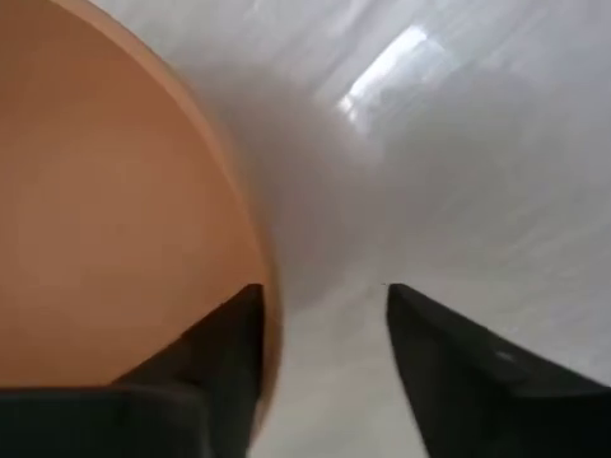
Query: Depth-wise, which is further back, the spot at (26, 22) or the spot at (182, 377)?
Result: The more distant is the spot at (26, 22).
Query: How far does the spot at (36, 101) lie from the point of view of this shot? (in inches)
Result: Maybe 5.2 inches.
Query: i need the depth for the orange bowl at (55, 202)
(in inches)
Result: Estimated at 5.6 inches.
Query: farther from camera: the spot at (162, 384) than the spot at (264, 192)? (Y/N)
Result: N
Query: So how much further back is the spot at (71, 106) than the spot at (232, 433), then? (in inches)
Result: 2.4 inches.
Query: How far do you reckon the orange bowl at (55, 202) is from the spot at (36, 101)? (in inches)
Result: Somewhere around 1.4 inches.
